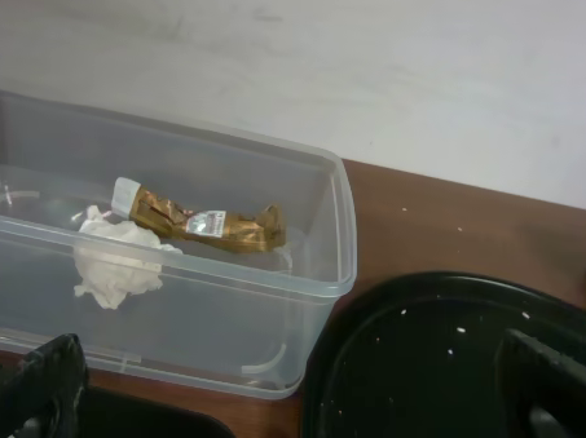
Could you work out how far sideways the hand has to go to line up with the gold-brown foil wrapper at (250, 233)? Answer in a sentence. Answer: Laterally, the gold-brown foil wrapper at (250, 233) lies away from the gripper tips by 4 cm to the left.
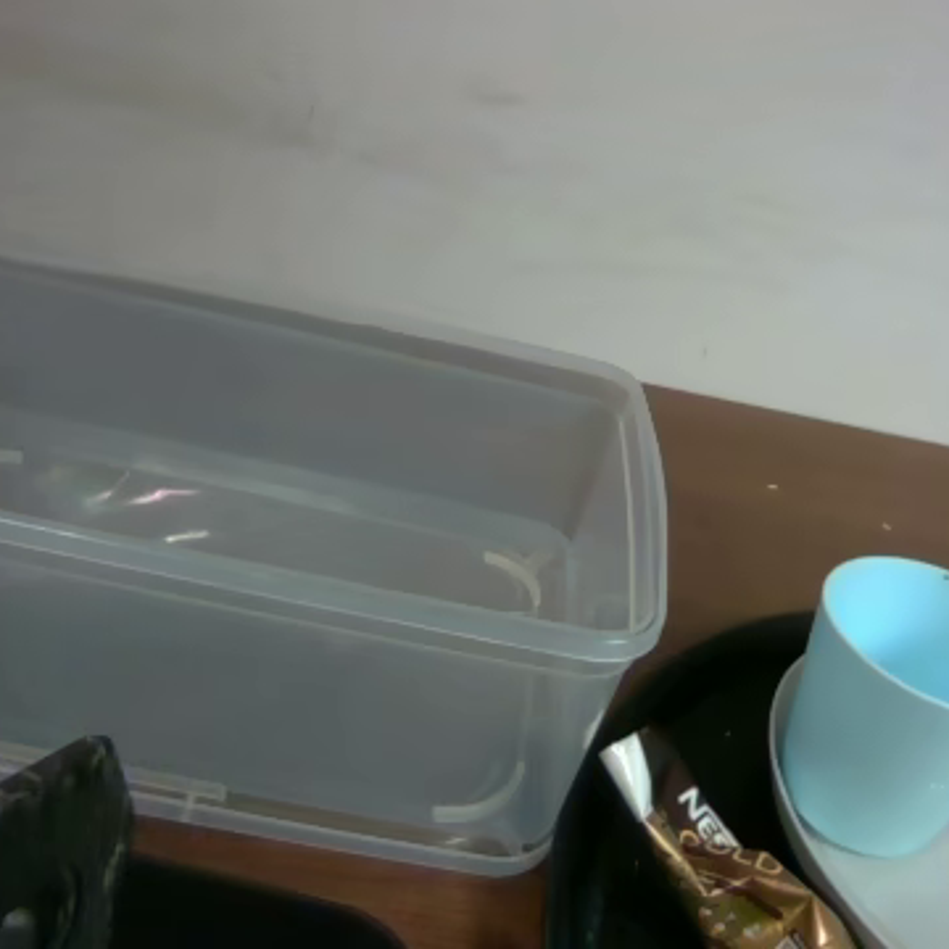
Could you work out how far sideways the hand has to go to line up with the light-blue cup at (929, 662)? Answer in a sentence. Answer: Laterally, the light-blue cup at (929, 662) lies away from the gripper tips by 14 cm to the right.
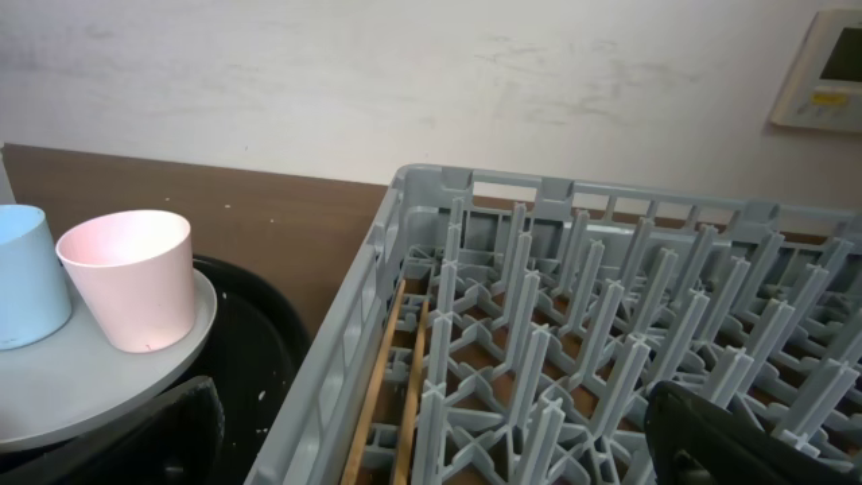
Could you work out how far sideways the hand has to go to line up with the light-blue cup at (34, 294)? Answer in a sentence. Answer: Laterally, the light-blue cup at (34, 294) lies away from the gripper tips by 28 cm to the left.
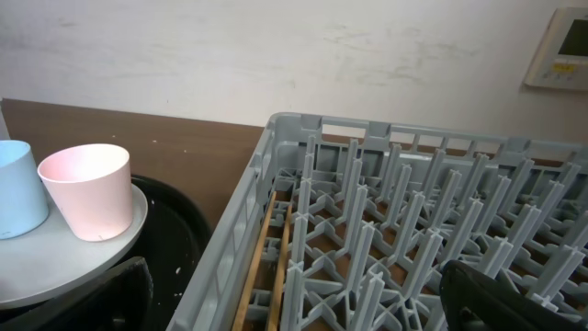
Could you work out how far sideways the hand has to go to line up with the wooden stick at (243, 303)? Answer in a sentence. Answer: Laterally, the wooden stick at (243, 303) lies away from the gripper tips by 4 cm to the left.
